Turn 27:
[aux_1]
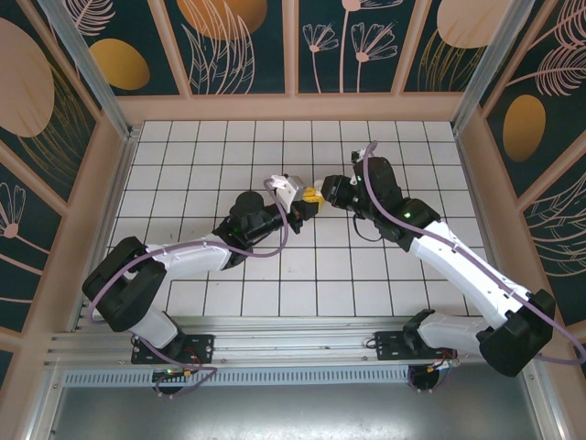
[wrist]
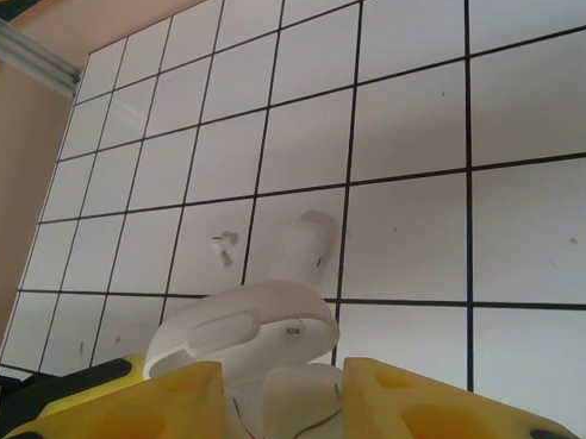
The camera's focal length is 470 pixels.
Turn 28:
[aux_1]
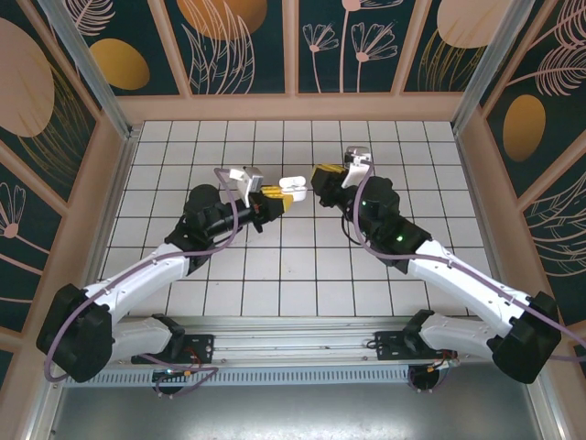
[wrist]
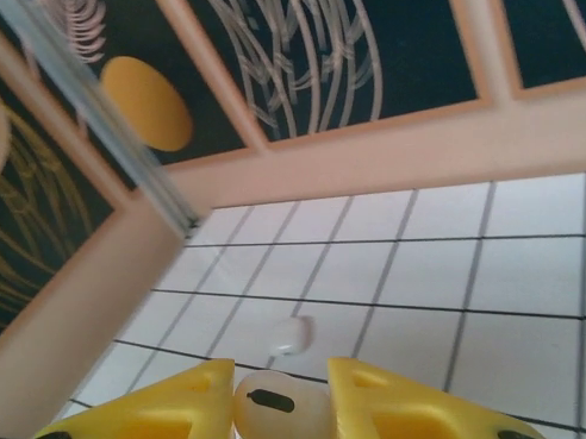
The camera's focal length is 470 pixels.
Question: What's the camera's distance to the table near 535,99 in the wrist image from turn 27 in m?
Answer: Approximately 0.344 meters.

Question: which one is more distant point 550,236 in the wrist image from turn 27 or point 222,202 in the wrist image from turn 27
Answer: Point 222,202 in the wrist image from turn 27.

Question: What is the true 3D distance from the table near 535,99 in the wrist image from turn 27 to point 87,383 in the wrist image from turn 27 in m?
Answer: Approximately 0.344 meters.

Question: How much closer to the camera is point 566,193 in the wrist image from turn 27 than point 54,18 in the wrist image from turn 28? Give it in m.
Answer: 0.394 meters.

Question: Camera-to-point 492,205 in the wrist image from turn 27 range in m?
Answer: Approximately 0.337 meters.

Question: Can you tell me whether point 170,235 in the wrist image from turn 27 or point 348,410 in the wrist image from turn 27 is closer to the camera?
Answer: Point 348,410 in the wrist image from turn 27.

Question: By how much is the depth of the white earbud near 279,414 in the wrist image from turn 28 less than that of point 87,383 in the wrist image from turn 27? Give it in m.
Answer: 0.037 meters.

